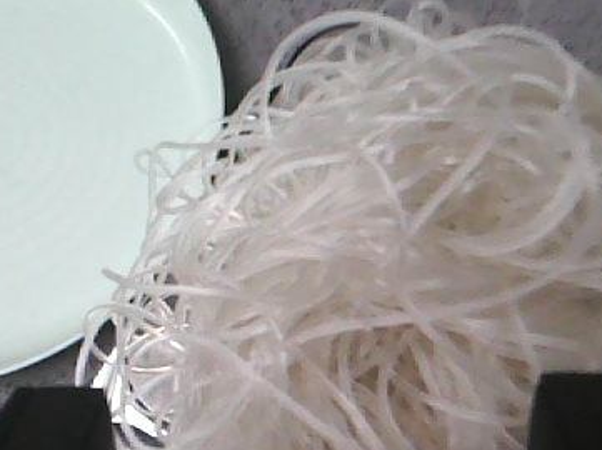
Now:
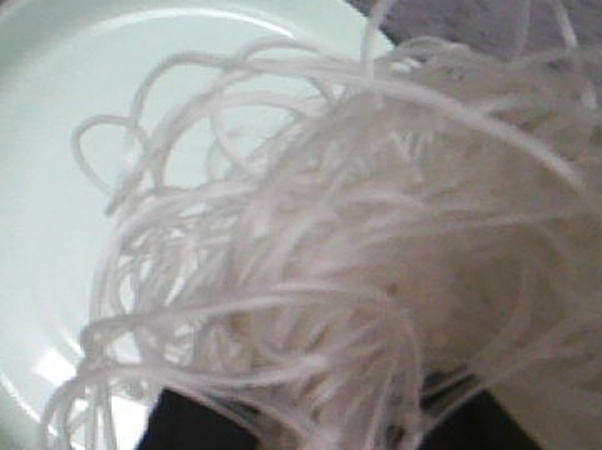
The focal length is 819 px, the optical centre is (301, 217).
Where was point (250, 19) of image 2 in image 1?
out of view
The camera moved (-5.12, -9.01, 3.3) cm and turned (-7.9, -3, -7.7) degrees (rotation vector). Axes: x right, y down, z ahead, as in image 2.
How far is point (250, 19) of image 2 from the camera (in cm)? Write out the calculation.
In image 1: out of view, so can't triangulate
Depth by eye: about 28.7 cm
